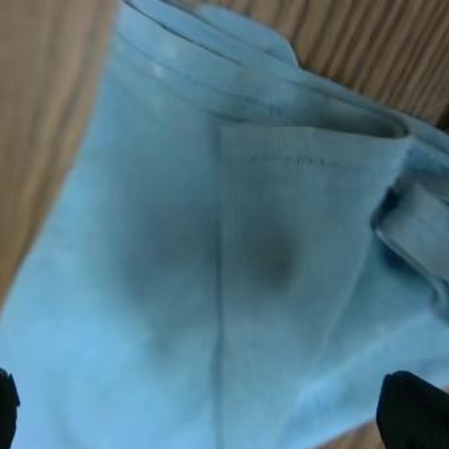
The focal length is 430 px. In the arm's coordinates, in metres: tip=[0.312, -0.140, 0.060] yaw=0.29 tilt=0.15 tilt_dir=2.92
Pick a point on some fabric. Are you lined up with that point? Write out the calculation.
Fabric: at (296, 246)
Where the gripper would land: (218, 284)
Error right in the image ≈ 0.024 m
Error up in the image ≈ 0.016 m
Image right, in the arm's axes = (cos(yaw), sin(yaw)) = (cos(0.29), sin(0.29)) = (0.958, 0.286)
Image up, in the arm's axes = (-sin(yaw), cos(yaw)) = (-0.286, 0.958)
Move = error right × image right + error up × image up = 0.024 × (0.958, 0.286) + 0.016 × (-0.286, 0.958) = (0.018, 0.022) m
Target = tip + move = (0.312, -0.140) + (0.018, 0.022) = (0.330, -0.118) m
Distance to move = √(0.018² + 0.022²) = 0.028 m
Lined up (within 0.02 m)? 0.028 ≥ 0.02, so no
